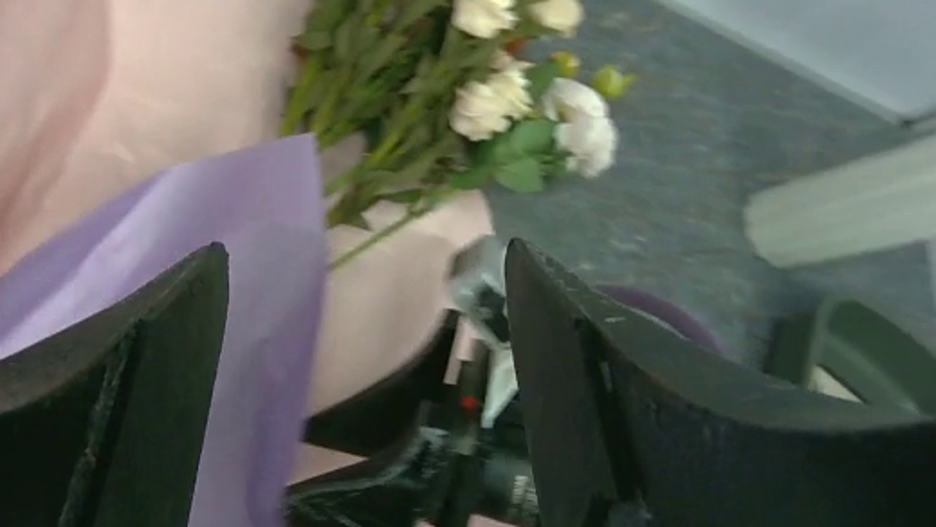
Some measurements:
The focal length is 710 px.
> Which half of the photo would a careless crop have to discard to lose the part of the lilac paper at pixel column 159, row 228, right or left?
left
> Would swinging the camera right bring the lilac paper at pixel column 159, row 228 closer to the middle of the image?
no
